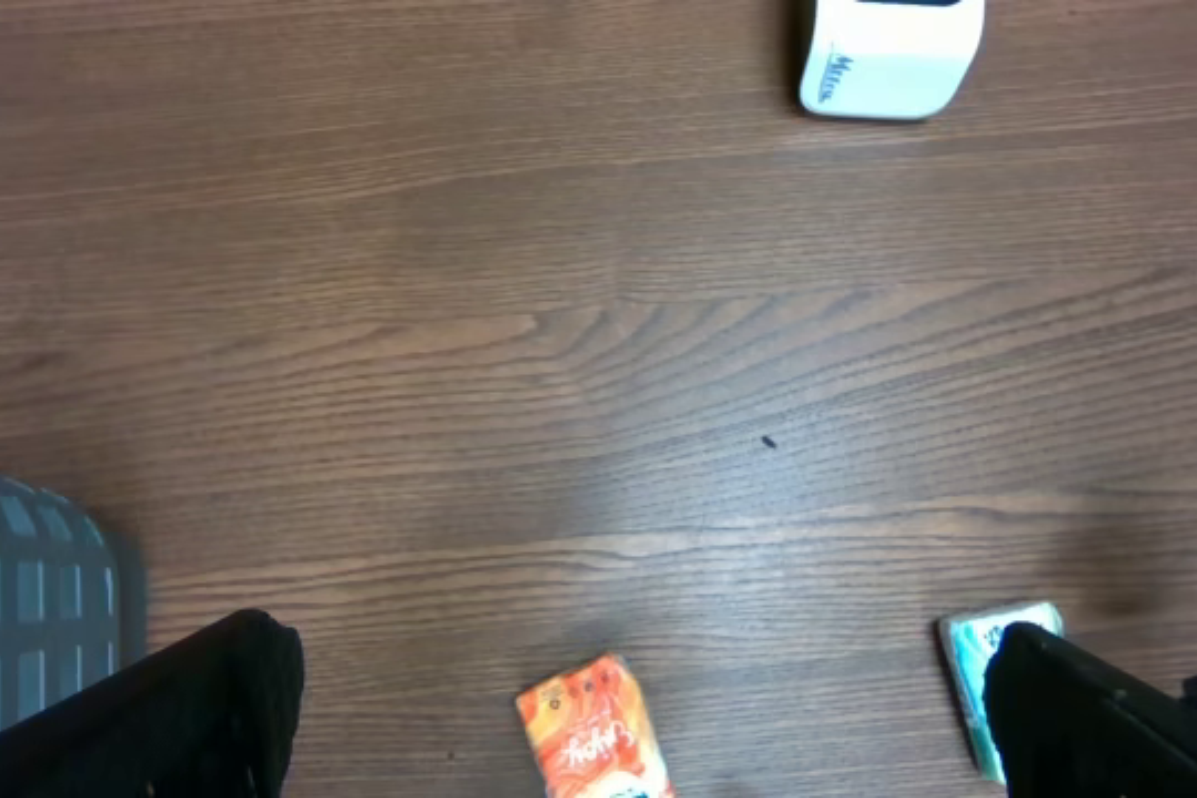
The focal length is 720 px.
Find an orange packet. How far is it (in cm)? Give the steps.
Pixel: (584, 710)
Endpoints: (537, 759), (649, 722)
Apparent size = sqrt((649 - 537)^2 + (759 - 722)^2) = 118 px
Physical size: about 5.2 cm
Depth = focal length * physical size / apparent size = 720 * 5.2 / 118 = 31.7 cm
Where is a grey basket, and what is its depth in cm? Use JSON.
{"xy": [34, 584], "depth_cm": 26.1}
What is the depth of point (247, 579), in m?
0.36
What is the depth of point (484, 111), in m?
0.43
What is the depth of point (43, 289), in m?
0.39
